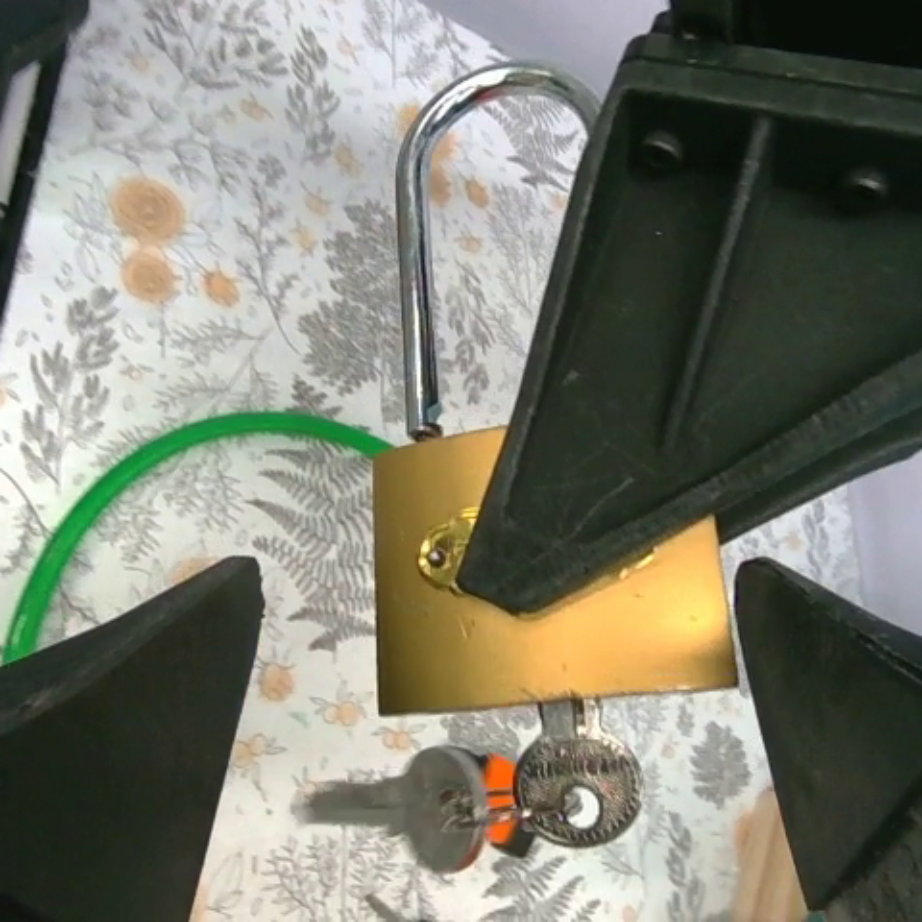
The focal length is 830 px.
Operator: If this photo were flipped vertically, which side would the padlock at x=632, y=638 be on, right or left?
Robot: right
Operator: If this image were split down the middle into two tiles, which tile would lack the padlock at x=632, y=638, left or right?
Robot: left
